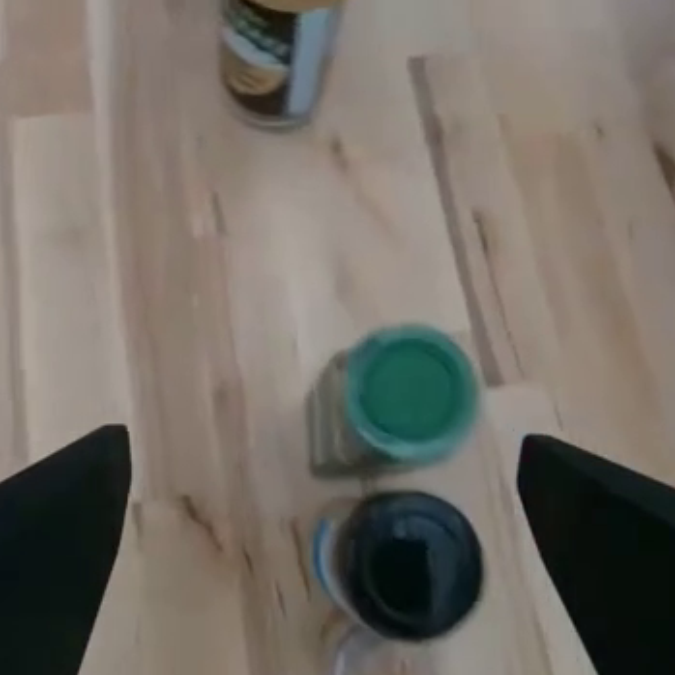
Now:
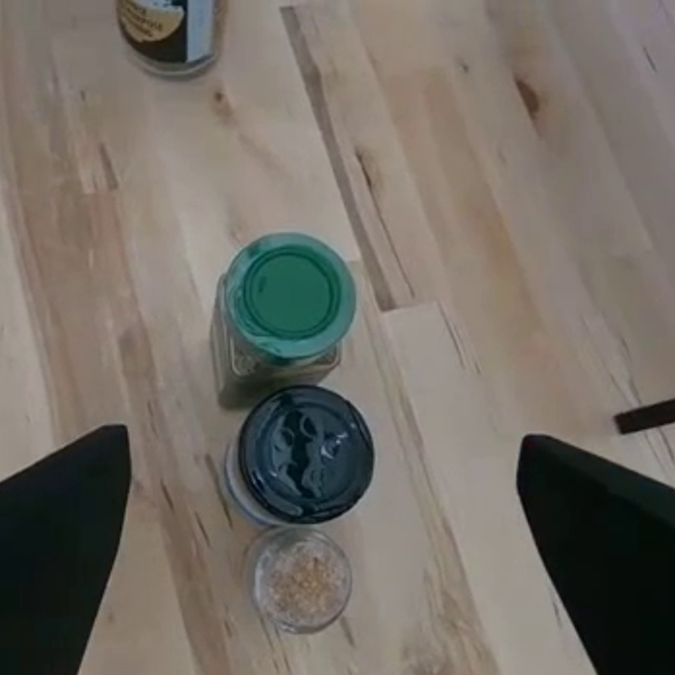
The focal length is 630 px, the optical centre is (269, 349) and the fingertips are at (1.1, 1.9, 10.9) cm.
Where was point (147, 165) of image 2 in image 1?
[257, 216]
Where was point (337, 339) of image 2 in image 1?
[451, 442]
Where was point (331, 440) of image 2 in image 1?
[440, 557]
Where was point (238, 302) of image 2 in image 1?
[354, 395]
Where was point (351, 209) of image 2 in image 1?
[464, 276]
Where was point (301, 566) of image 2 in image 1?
[388, 668]
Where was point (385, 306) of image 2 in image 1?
[491, 381]
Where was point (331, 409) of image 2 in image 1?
[442, 520]
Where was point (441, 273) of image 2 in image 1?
[555, 354]
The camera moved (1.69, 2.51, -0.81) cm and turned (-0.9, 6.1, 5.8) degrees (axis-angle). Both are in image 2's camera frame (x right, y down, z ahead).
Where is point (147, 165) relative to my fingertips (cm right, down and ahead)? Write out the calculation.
Match in image 1: (257, 216)
Lens distortion: small
Corrected for the turn = (257, 216) rotated by (0.9, -6.1, -5.8) degrees = (175, 210)
Shift in y = 210 - 165 = 45 px
Pixels from centre = 210 - 349 = -139 px
Depth = (focal length * move down - pixels from centre * move ahead) / shift = (630 * 2.51 - (-139) * (-0.81)) / 45 = (1581.3 - 112.59) / 45 = 1468.71 / 45 = 32.6 cm
Right of the camera = (x - centre x) * depth / focal length = (147 - 269) * 32.6 / 630 = -6.3 cm
Down from the camera = (y - centre y) * depth / focal length = (165 - 349) * 32.6 / 630 = -9.5 cm
Offset = (right, down, depth) - fingertips = (-6.3, -9.5, 32.6) - (1.1, 1.9, 10.9) = (-7.4, -11.4, 21.7) cm
If I closed now, would that point be between the fingertips? no
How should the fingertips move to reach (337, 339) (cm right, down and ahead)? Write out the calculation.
Match in image 1: (451, 442)
Lens distortion: small
Corrected for the turn = (451, 442) rotated by (0.9, -6.1, -5.8) degrees = (388, 415)
Shift in y = 415 - 339 = 76 px
Pixels from centre = 415 - 349 = 66 px
Depth = (focal length * move down - pixels from centre * move ahead) / shift = (630 * 2.51 - 66 * (-0.81)) / 76 = (1581.3 - (-53.46)) / 76 = 1634.76 / 76 = 21.5 cm
Right of the camera = (x - centre x) * depth / focal length = (337 - 269) * 21.5 / 630 = 2.3 cm
Down from the camera = (y - centre y) * depth / focal length = (339 - 349) * 21.5 / 630 = -0.3 cm
Offset = (right, down, depth) - fingertips = (2.3, -0.3, 21.5) - (1.1, 1.9, 10.9) = (1.2, -2.2, 10.6) cm
If I closed now, would that point be between the fingertips? no
